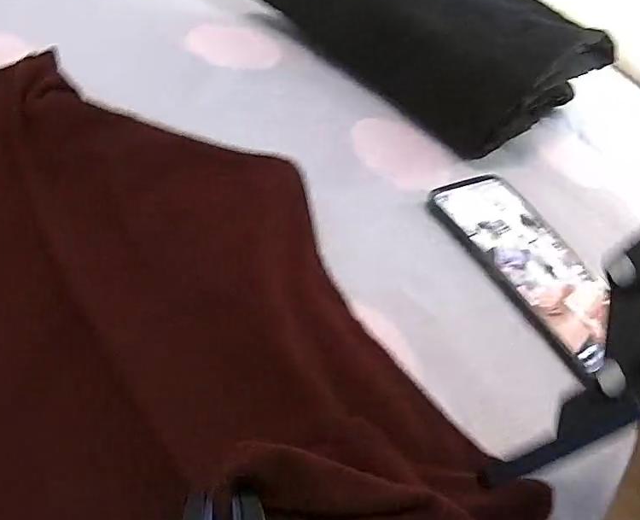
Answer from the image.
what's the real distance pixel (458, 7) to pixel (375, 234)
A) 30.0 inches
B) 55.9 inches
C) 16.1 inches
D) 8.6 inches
D
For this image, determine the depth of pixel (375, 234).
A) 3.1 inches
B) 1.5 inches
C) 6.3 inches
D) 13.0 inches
D
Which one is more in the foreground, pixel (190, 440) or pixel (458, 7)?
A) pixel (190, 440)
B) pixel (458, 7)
A
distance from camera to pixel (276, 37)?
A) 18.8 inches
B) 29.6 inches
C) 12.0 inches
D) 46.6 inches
A
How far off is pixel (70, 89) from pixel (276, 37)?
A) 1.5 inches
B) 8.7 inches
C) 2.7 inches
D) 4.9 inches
B
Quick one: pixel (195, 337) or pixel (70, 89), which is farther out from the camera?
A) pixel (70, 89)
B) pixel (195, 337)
A
